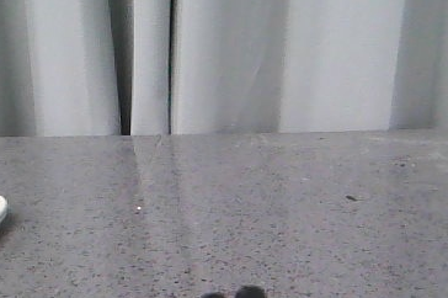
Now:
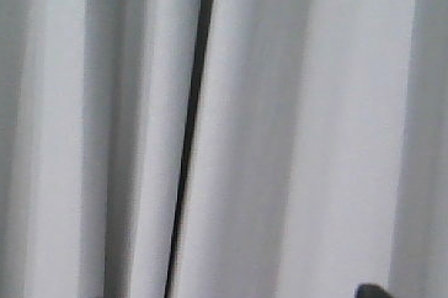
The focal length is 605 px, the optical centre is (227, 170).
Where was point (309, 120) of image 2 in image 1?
out of view
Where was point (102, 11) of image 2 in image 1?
out of view
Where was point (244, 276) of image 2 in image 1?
out of view
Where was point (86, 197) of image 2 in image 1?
out of view
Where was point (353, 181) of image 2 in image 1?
out of view
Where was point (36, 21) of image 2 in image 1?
out of view
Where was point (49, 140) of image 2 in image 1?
out of view
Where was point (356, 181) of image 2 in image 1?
out of view
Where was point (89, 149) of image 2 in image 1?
out of view
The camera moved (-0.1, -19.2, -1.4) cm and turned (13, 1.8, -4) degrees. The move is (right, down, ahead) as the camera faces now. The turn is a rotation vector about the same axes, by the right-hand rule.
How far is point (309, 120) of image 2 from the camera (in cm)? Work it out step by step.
In image 1: out of view, so can't triangulate
Depth by eye ≈ 66.2 cm
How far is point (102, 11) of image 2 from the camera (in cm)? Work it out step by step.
In image 1: out of view, so can't triangulate
Depth by eye ≈ 60.3 cm
